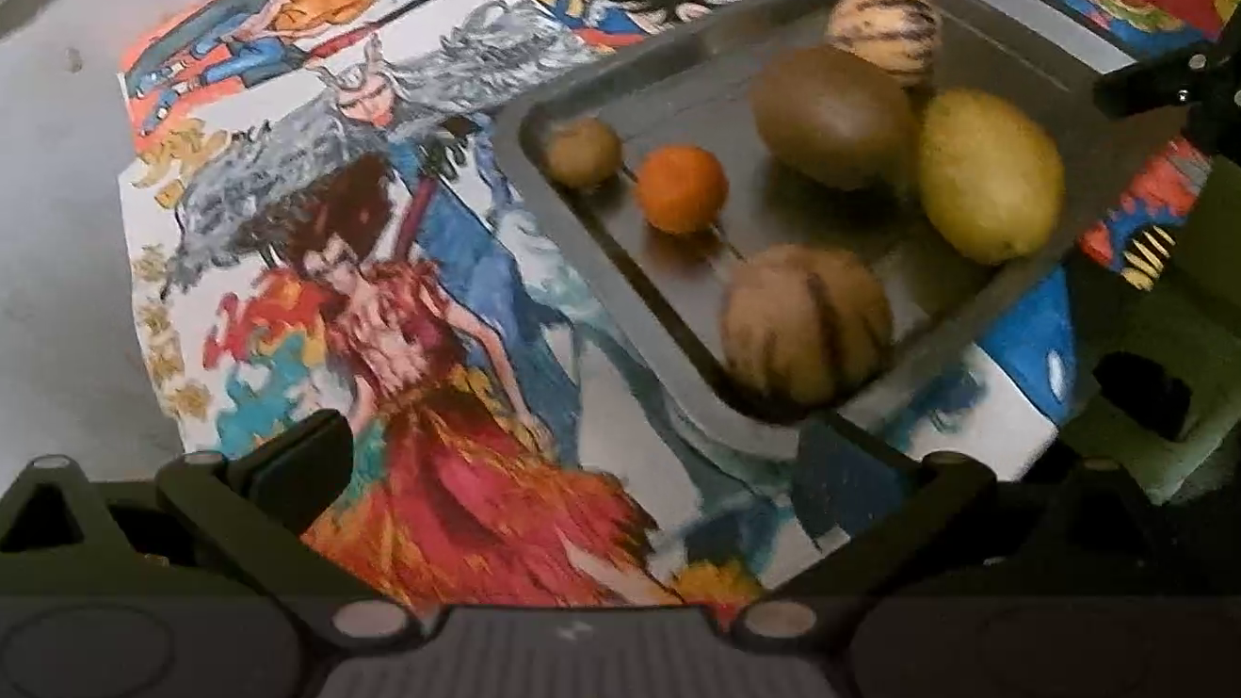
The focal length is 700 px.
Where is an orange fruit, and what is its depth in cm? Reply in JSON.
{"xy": [681, 183], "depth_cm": 24.2}
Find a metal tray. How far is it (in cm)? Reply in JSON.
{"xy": [675, 89], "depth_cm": 31.4}
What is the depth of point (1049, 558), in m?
0.061
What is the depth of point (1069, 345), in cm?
19.9
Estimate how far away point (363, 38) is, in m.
0.388
